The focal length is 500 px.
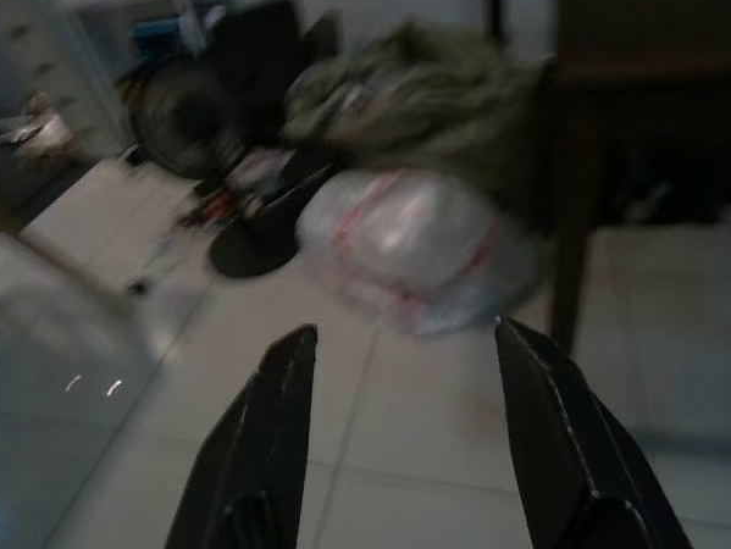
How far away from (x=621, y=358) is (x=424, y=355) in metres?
0.406

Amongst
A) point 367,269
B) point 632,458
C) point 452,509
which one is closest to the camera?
point 632,458

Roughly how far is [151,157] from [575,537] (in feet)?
4.465

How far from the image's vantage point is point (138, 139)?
1245 millimetres

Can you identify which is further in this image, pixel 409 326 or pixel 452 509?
pixel 409 326

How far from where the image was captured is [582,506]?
68mm

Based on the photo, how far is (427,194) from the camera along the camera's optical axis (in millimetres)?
1055

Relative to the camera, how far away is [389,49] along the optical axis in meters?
1.302

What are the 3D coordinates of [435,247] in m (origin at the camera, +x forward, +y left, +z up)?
(1.044, -0.146, 0.056)

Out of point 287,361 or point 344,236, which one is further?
point 344,236

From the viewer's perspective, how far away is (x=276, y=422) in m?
0.077

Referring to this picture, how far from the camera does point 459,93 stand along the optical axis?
1069 millimetres

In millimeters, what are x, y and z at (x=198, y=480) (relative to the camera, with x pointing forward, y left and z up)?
(71, 24, -29)

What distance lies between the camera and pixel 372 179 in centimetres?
119.5

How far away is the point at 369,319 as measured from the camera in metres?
1.268

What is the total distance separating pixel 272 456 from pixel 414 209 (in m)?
0.995

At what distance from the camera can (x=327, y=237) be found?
1.207 metres

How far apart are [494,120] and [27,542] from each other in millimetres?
1306

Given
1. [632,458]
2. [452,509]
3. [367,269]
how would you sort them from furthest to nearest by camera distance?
[367,269], [452,509], [632,458]

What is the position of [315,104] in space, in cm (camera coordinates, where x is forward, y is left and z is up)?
(126.5, 12.4, 42.7)

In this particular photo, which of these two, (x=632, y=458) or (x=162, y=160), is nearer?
(x=632, y=458)

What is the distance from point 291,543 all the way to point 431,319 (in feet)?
3.666

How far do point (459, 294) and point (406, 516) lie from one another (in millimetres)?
474
